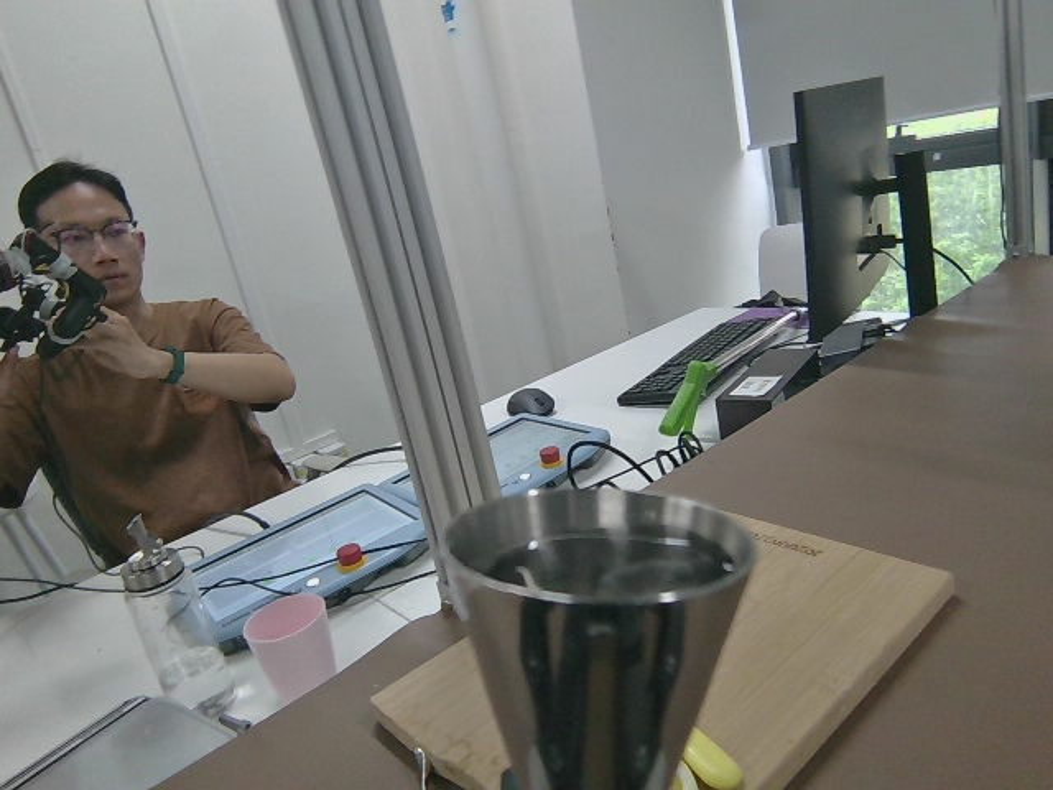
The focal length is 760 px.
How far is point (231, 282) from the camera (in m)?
2.348
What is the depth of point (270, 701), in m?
0.730
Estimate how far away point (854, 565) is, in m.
0.548
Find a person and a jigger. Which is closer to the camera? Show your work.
Person: at (130, 413), depth ≈ 138.9 cm
Jigger: at (596, 642), depth ≈ 9.4 cm
Depths: 9.4 < 138.9
Closer: jigger
